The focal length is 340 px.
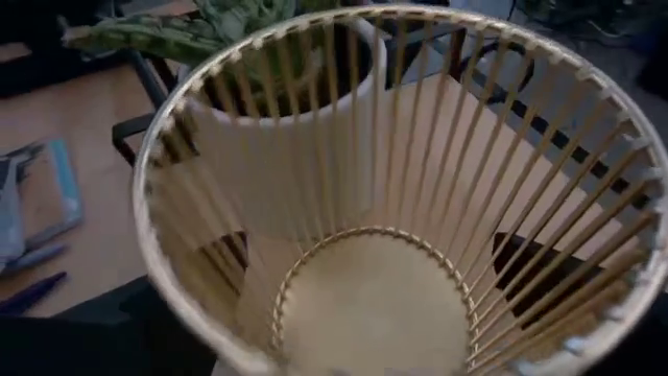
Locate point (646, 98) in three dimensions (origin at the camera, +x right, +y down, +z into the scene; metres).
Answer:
(1.315, -0.385, 1.417)

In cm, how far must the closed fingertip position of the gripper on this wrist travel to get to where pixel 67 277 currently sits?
34.7

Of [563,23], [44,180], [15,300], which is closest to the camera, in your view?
[15,300]

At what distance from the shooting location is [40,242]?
0.337 m

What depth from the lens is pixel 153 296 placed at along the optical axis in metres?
0.065

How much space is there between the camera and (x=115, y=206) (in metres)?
0.370

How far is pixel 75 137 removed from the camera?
0.451 meters

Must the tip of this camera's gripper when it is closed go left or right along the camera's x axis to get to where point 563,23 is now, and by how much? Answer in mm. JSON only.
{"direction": "right", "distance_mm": 1212}

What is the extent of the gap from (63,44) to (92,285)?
39.9 cm

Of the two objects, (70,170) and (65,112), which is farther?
(65,112)

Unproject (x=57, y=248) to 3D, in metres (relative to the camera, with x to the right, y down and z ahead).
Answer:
(-0.280, 0.059, 0.337)

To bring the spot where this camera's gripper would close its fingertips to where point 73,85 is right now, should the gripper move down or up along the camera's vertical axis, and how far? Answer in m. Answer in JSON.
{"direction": "up", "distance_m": 0.185}

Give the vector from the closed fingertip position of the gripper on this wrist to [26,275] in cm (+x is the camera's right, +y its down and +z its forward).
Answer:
(-31.0, 6.4, 21.5)

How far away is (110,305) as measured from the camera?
61 mm

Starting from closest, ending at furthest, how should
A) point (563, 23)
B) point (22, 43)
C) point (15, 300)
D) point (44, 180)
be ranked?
1. point (15, 300)
2. point (44, 180)
3. point (22, 43)
4. point (563, 23)

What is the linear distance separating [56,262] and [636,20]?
2.342m

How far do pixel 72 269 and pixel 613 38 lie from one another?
230.5 centimetres

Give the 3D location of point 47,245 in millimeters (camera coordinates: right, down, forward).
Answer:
(-291, 57, 338)

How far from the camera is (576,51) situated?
165.4 cm

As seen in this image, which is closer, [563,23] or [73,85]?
[73,85]

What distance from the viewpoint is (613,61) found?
5.195ft

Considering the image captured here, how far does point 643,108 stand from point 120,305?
6.214 feet

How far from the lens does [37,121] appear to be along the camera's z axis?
479 millimetres

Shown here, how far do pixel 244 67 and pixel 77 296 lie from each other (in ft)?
1.033

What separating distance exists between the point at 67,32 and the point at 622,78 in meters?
1.980

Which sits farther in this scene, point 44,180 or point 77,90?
point 77,90

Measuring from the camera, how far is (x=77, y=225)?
35.6cm
